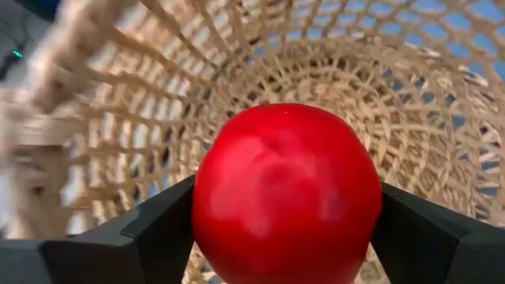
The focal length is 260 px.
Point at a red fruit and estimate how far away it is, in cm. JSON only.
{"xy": [286, 201], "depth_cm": 7.1}
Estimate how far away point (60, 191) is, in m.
0.11
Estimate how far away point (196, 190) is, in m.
0.08
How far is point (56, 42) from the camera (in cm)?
8.9
